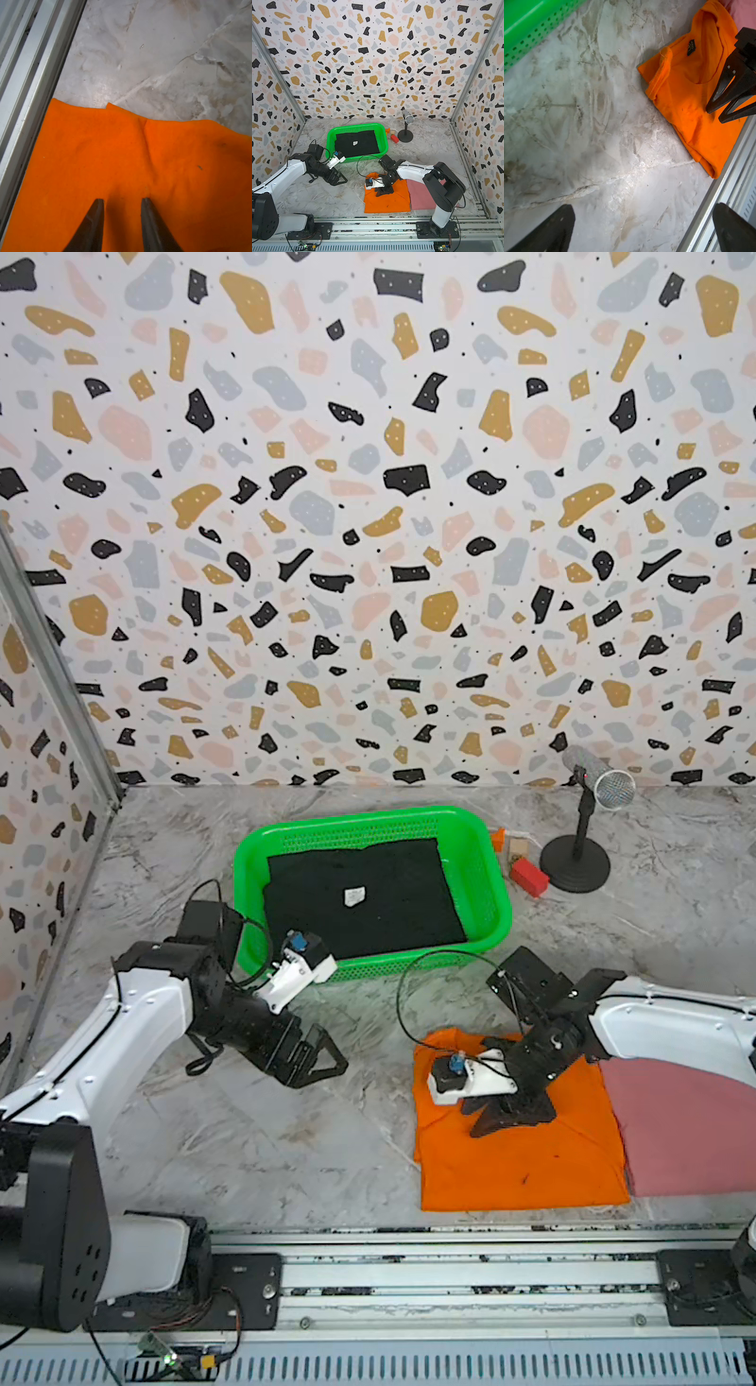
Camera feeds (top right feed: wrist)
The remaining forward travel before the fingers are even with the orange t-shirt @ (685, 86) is 0.164 m.
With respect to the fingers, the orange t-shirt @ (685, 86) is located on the right.
